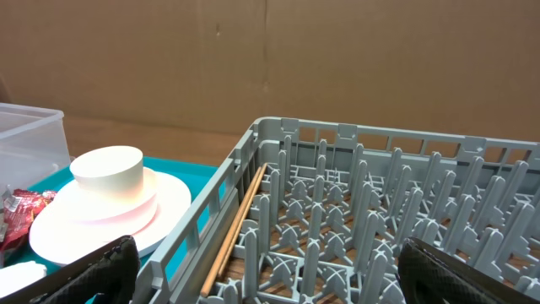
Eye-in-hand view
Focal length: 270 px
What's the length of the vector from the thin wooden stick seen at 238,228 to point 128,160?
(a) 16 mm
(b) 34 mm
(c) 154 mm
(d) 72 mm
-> (c) 154 mm
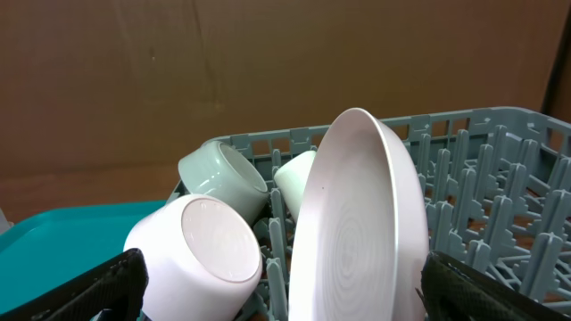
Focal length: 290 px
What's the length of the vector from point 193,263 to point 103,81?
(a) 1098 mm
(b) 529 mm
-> (b) 529 mm
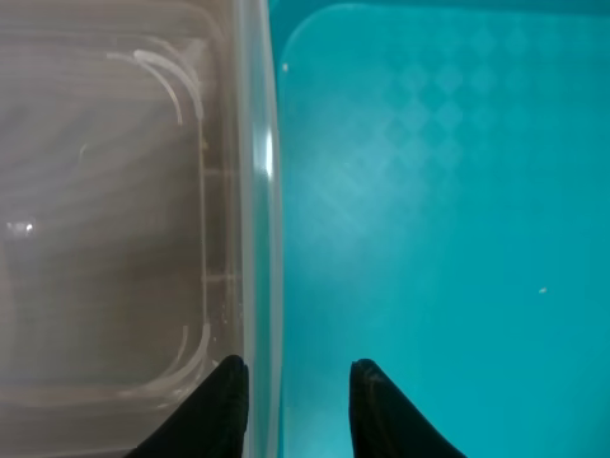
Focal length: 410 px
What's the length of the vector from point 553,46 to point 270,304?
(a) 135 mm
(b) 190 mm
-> (b) 190 mm
